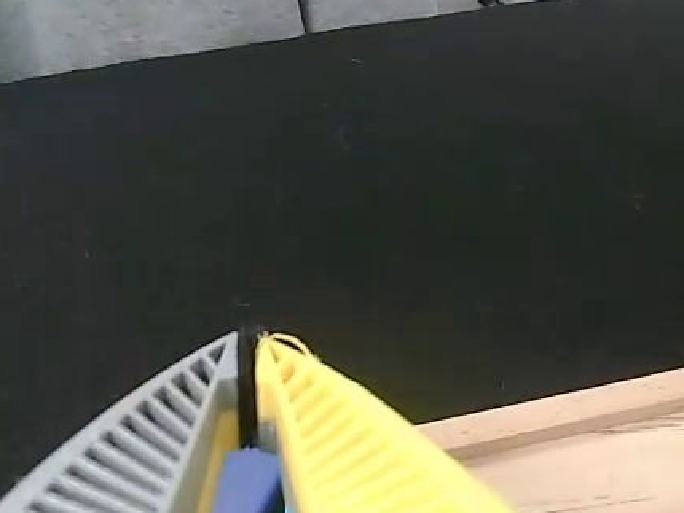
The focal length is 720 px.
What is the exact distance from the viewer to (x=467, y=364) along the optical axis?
9.37 inches

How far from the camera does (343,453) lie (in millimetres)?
100

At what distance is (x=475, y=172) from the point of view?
0.304 metres

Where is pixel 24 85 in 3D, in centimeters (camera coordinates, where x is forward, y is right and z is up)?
(37.4, -16.9, 9.2)

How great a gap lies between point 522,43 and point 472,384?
208 millimetres

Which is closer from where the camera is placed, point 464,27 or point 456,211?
point 456,211

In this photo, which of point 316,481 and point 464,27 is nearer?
point 316,481

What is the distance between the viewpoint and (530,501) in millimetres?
205

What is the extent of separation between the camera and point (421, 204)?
292mm

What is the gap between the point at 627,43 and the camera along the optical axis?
365mm

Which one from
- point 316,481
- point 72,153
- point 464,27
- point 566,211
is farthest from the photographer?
point 464,27

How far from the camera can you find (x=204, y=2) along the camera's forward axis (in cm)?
43.1

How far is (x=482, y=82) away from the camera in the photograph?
1.146 ft

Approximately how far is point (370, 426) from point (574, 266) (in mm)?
181

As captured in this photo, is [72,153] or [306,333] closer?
[306,333]

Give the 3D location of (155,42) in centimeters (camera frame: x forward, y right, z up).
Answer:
(43.9, -11.6, 13.3)

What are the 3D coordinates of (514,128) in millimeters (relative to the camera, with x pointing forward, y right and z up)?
(322, 75, 56)

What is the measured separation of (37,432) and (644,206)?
23.1 centimetres

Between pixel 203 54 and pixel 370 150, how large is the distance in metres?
0.126

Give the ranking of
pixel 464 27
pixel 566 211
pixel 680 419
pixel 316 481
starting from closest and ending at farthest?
pixel 316 481 < pixel 680 419 < pixel 566 211 < pixel 464 27

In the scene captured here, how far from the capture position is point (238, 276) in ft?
0.886

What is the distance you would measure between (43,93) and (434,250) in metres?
0.228

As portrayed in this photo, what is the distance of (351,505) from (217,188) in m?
0.230
